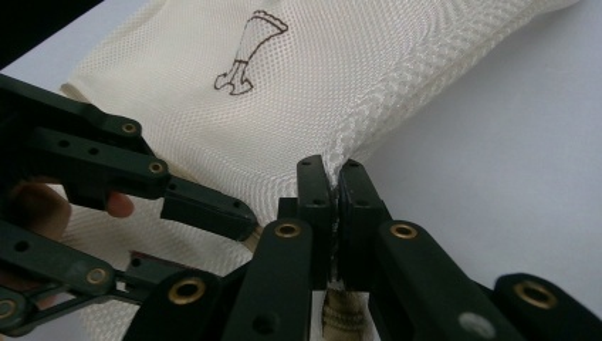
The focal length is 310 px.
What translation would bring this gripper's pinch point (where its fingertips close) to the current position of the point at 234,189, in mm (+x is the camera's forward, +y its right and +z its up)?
(56, -44, -4)

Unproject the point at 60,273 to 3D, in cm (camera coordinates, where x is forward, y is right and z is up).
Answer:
(10.7, -8.4, -3.6)

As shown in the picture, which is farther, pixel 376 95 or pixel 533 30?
pixel 533 30

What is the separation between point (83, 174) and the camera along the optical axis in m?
0.138

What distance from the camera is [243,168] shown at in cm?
17.7

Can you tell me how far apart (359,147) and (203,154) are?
0.111 metres

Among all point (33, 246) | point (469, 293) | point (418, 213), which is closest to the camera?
point (469, 293)

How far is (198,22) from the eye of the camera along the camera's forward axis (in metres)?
0.285

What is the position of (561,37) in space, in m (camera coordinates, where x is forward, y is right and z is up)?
(0.185, 0.158, 0.080)

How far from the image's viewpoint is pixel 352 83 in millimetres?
191

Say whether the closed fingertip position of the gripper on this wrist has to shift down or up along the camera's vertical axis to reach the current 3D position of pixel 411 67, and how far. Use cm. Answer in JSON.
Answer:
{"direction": "up", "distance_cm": 4.5}

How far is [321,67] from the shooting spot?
202 millimetres

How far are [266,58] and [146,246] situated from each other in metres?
0.144

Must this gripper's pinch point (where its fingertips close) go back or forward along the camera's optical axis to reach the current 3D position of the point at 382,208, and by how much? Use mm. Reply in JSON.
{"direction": "back", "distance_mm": 36}

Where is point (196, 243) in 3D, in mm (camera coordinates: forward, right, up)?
(166, -56, -40)

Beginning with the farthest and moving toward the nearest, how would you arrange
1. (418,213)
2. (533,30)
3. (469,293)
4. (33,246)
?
1. (533,30)
2. (418,213)
3. (33,246)
4. (469,293)

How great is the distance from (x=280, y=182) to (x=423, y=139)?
0.274 ft

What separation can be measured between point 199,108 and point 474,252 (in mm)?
185

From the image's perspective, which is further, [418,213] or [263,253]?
[418,213]

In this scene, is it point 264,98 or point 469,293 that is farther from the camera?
point 264,98

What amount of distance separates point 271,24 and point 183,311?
0.219 metres

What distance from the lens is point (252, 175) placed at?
170 millimetres

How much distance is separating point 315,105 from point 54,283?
0.151 metres

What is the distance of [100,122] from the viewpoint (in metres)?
0.149

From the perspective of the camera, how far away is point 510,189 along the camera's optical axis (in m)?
0.146

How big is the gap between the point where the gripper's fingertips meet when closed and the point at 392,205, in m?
0.057

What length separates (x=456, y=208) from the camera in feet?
0.480
